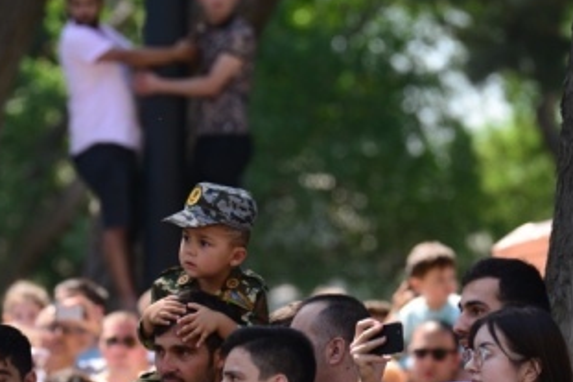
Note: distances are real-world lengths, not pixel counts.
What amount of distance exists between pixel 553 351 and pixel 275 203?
2482 inches

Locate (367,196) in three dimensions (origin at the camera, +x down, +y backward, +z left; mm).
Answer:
(98, -79613, -1432)

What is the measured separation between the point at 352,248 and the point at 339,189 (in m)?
1.10

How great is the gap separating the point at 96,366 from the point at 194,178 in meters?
2.01

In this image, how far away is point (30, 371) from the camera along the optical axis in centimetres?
1601

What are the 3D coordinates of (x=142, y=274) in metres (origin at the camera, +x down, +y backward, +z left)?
(0.52, -28.42, 0.91)

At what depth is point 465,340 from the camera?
15031 mm

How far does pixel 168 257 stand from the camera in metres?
25.8

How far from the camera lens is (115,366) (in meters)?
23.9

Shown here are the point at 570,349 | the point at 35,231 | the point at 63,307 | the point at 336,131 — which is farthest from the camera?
the point at 336,131

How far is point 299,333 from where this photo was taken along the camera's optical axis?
542 inches

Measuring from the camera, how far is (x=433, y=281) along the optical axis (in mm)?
25828

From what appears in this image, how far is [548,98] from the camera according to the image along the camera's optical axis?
75.9m

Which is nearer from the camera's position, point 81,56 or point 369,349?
point 369,349

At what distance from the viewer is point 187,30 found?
26168 mm

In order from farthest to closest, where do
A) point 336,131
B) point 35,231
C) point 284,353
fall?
point 336,131 > point 35,231 > point 284,353

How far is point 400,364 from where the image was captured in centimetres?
2654

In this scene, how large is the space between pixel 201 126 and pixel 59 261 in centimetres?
5047

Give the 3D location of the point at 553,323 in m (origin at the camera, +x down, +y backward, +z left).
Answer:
(0.42, -14.26, -0.84)

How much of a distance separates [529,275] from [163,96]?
34.6 feet

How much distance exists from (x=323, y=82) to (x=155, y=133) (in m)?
52.7

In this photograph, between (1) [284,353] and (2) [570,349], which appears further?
(2) [570,349]

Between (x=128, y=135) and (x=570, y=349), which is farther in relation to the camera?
(x=128, y=135)
